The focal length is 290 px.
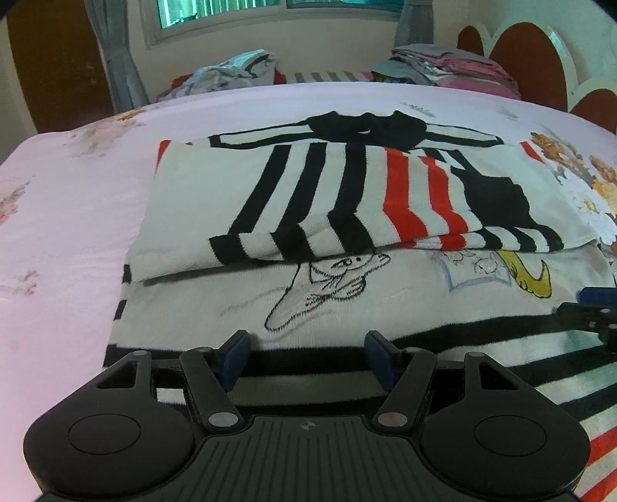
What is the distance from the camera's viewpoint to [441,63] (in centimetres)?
81.2

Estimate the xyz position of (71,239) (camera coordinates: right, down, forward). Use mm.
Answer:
(-239, -30, 212)

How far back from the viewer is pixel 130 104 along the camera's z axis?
1.325m

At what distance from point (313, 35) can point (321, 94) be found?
4.845 ft

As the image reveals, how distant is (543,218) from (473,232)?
0.106 m

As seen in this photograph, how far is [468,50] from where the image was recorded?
1.243 metres

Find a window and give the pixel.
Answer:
[269, 9]

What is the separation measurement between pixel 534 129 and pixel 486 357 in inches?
21.47

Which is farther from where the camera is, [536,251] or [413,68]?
[413,68]

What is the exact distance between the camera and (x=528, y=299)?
0.533ft

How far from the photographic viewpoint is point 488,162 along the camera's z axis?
27.1 cm

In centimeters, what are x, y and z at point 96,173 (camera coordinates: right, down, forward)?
(-29.3, -13.0, 29.8)

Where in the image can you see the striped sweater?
[347, 304]

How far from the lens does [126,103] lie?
131.6 cm

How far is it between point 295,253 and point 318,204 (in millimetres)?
44

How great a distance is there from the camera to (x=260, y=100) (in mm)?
400

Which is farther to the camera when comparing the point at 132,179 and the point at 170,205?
the point at 132,179

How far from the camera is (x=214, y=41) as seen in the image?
4.186ft

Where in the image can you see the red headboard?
(536, 62)

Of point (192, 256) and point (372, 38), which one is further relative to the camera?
point (372, 38)
